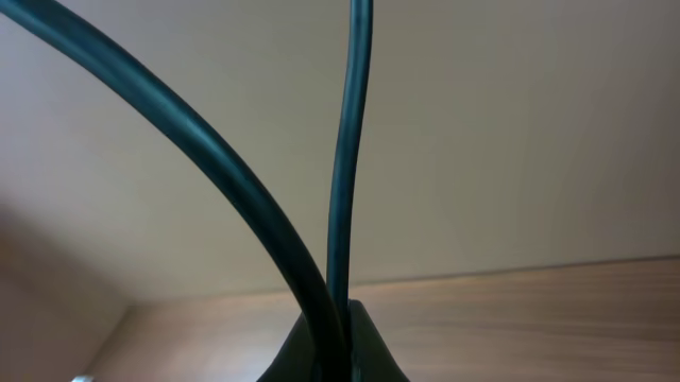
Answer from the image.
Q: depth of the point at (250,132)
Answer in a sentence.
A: From the lens, the point at (250,132) is about 21.3 in away.
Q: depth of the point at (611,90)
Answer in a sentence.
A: From the lens, the point at (611,90) is about 15.5 in away.
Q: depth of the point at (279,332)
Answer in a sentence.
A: From the lens, the point at (279,332) is about 29.7 in away.
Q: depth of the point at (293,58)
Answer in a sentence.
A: From the lens, the point at (293,58) is about 17.6 in away.
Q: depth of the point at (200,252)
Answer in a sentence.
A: From the lens, the point at (200,252) is about 31.9 in away.
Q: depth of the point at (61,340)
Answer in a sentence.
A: From the lens, the point at (61,340) is about 36.0 in away.
